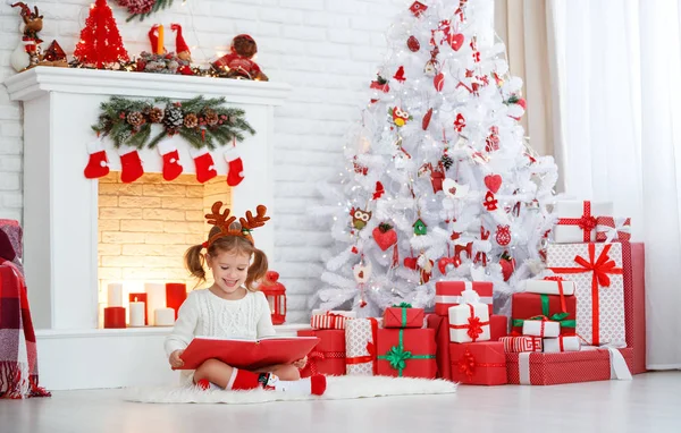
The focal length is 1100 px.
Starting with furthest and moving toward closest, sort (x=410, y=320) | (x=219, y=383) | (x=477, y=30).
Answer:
(x=477, y=30) → (x=410, y=320) → (x=219, y=383)

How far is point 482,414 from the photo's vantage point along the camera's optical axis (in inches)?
134

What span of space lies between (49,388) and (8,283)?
2.73 feet

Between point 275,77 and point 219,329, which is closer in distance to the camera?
point 219,329

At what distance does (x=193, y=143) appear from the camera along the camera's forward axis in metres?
5.57

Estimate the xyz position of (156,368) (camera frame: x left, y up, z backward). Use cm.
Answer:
(86, -71, -513)

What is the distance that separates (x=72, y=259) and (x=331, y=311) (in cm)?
128

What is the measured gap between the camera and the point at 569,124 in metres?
5.86

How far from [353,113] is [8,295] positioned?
266cm

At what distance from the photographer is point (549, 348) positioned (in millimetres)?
4719

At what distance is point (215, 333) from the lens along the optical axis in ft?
13.5

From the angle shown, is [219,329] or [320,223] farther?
[320,223]

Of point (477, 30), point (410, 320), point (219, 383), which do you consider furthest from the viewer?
point (477, 30)

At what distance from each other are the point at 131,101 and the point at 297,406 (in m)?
2.30

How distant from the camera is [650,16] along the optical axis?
17.4 feet

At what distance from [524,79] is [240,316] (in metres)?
2.84

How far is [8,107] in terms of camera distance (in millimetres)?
5527

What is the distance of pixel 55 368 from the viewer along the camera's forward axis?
4.93 m

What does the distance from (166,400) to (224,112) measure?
2.15m

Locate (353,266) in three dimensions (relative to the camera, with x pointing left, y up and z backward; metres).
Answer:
(-0.07, -0.26, -5.71)

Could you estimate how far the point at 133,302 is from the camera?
5484mm

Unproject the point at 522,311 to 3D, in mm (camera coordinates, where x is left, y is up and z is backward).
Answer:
(-826, -430, -4969)

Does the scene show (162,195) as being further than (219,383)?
Yes
